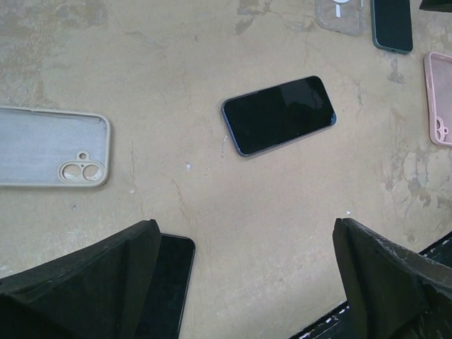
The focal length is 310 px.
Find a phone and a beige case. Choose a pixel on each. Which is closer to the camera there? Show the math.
Phone: pixel (274, 115), depth ≈ 37.6 cm
Beige case: pixel (25, 147), depth ≈ 29.0 cm
Depths: 29.0 < 37.6
Closer: beige case
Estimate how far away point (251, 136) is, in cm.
36.2
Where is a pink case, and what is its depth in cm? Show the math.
Position in the image: (445, 84)
Edges: (444, 54), (451, 146)
Size in the image = √((451 − 444)² + (146 − 54)²) = 92 px
Actual size ≈ 15.4 cm
Depth = focal length × actual size / size in the image = 310 × 15.4 / 92 = 51.9 cm
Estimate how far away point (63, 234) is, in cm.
29.0
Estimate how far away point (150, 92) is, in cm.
33.8
